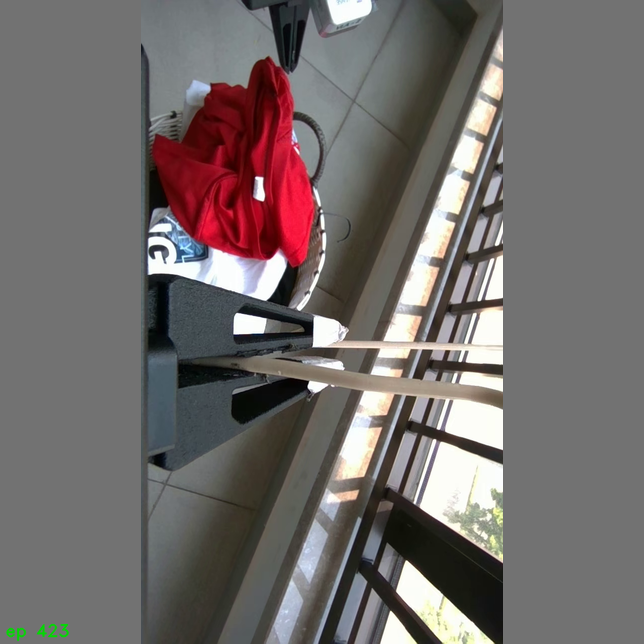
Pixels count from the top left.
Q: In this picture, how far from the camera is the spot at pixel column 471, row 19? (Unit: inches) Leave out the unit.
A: 45.4
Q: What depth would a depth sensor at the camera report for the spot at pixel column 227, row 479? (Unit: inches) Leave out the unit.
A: 30.6
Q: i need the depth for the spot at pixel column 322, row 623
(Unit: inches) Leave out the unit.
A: 21.7
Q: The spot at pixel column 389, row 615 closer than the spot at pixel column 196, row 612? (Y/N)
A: Y.
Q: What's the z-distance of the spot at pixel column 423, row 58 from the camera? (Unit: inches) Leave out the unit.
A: 44.5
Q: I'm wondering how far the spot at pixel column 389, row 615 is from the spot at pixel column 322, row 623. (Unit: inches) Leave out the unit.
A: 4.4
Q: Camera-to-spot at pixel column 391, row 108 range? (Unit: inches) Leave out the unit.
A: 41.6
